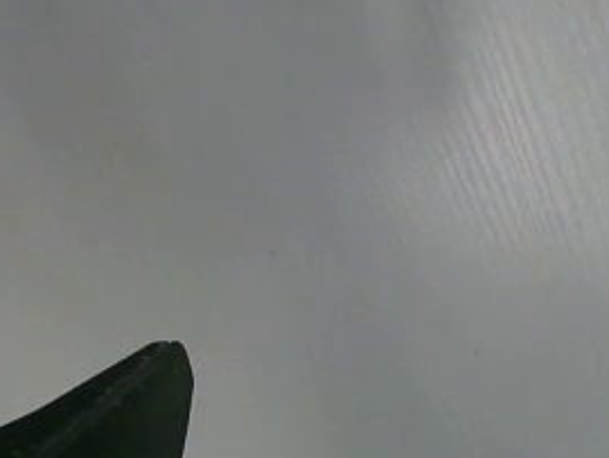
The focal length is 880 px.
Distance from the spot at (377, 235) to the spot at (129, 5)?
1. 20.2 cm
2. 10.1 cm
2.
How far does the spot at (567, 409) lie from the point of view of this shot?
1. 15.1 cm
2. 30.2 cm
2.
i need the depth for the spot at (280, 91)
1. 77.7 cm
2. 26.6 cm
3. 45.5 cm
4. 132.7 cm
2.
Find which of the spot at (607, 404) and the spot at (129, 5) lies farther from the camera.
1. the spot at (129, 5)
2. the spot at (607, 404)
2.
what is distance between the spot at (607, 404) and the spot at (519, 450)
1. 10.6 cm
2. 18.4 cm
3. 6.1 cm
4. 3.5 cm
4.
